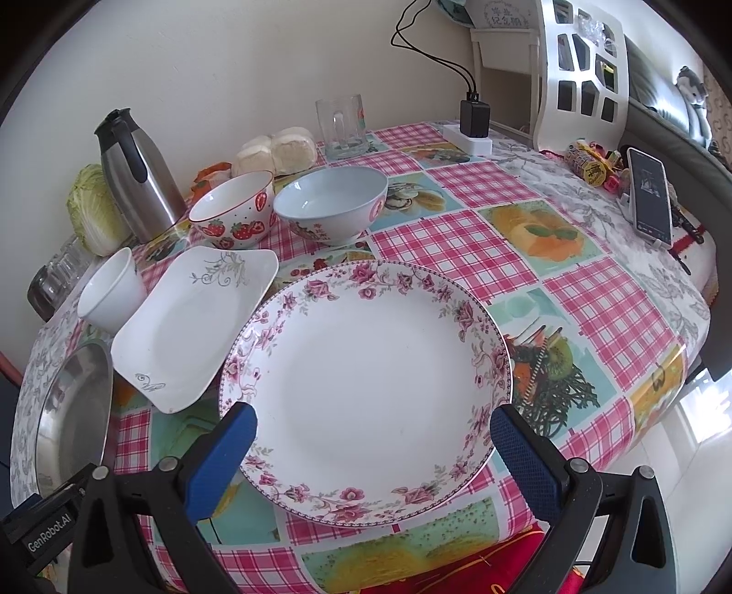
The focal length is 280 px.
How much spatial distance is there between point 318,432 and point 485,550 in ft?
0.42

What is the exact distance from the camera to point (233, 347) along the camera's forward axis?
6.93 inches

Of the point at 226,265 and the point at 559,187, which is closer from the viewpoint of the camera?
the point at 226,265

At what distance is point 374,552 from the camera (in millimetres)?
115

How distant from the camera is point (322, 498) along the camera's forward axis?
0.13 metres

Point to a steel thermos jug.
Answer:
(137, 178)

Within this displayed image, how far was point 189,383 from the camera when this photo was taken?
183 millimetres

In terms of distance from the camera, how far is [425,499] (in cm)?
11.2

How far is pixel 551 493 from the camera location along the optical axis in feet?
0.18

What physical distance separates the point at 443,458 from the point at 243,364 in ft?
0.46

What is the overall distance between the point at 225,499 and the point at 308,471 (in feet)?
0.21

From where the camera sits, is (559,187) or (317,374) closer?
(317,374)

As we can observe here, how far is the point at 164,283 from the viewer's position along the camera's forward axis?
9.89 inches

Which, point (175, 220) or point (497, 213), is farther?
point (175, 220)

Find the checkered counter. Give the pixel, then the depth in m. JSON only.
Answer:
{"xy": [457, 238], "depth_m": 0.259}

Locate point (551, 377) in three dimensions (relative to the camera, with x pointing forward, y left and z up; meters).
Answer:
(0.162, -0.124, -0.038)

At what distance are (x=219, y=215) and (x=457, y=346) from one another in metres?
0.25

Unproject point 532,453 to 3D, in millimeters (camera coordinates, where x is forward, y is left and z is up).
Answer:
(69, -50, -41)

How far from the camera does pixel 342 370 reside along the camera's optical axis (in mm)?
183
